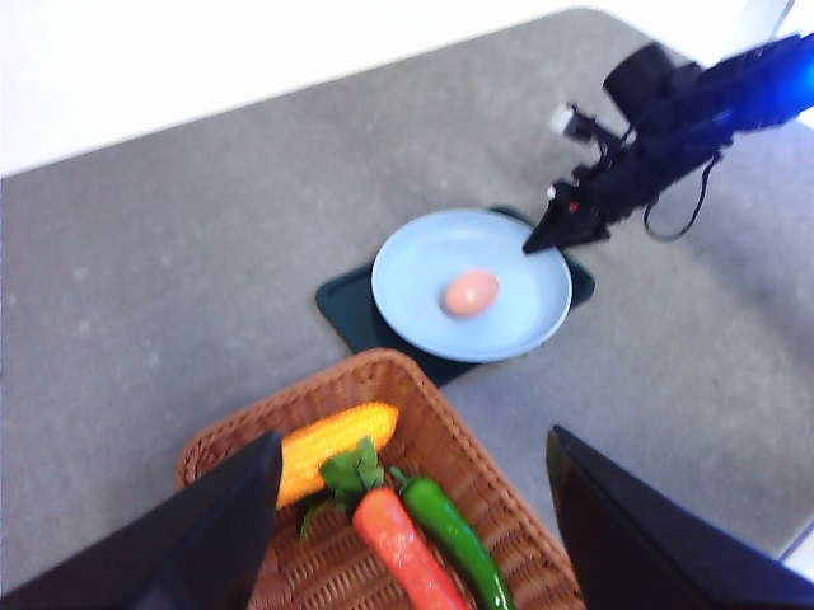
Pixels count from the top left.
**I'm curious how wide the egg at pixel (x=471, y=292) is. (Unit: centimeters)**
Approximately 6.4 cm

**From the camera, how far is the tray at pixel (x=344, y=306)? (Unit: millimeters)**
Approximately 600 mm

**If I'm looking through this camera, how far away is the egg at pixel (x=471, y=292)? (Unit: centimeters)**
Approximately 59.7 cm

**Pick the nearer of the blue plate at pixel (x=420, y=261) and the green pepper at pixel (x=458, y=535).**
The green pepper

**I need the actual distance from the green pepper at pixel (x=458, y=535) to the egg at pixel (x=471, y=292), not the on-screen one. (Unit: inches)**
Approximately 10.1 in

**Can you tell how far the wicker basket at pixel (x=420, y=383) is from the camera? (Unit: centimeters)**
Approximately 47.4 cm

